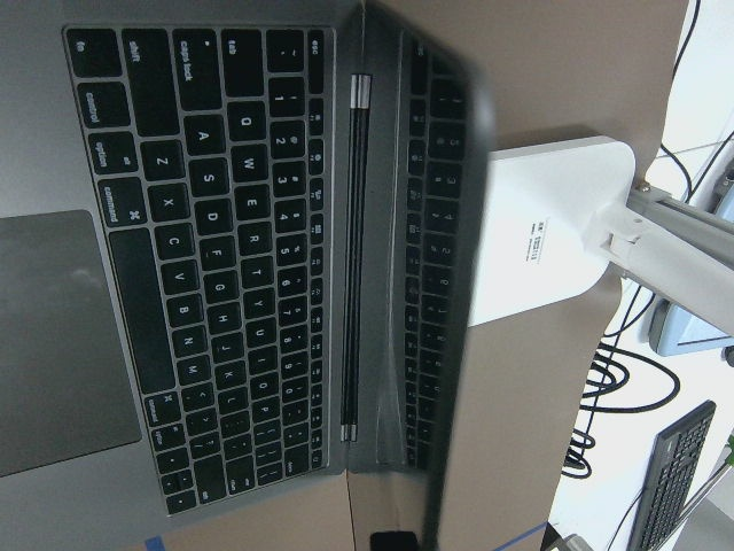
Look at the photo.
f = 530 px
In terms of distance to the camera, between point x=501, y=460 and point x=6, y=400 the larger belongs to point x=501, y=460.
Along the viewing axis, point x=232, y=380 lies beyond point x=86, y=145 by 0.09 meters.
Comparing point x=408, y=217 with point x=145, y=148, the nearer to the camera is point x=145, y=148.
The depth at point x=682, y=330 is 0.73 meters.
